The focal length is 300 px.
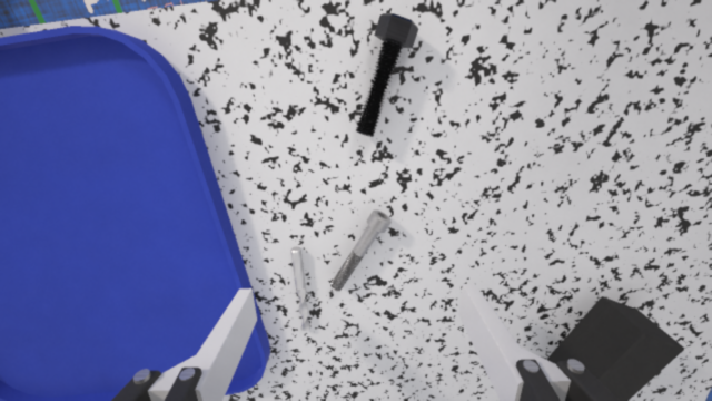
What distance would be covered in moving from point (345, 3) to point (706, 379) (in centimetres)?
35.3

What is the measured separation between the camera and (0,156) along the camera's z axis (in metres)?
0.158

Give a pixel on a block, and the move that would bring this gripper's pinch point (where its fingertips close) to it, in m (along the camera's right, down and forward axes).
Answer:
(619,348), offset (0.151, 0.033, 0.021)

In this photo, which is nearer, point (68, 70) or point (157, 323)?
point (68, 70)

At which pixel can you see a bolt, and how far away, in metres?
(361, 247), 0.169 metres

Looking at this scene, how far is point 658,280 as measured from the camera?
187 mm

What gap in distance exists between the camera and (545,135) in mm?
154

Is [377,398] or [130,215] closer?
[130,215]

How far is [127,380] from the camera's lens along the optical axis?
0.221 m

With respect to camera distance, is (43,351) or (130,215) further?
(43,351)

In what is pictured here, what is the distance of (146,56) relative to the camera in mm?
132

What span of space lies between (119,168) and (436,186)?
0.566 ft

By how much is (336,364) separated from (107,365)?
166 mm

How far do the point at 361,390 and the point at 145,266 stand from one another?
0.175m

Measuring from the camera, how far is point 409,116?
151mm

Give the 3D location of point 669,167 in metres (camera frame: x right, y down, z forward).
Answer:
(0.168, -0.018, 0.160)

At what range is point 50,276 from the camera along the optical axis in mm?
187

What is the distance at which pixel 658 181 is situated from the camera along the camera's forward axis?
0.534ft

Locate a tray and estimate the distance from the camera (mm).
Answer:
(107, 221), 172 mm

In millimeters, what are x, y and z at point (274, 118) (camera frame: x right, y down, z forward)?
(-42, -42, 153)
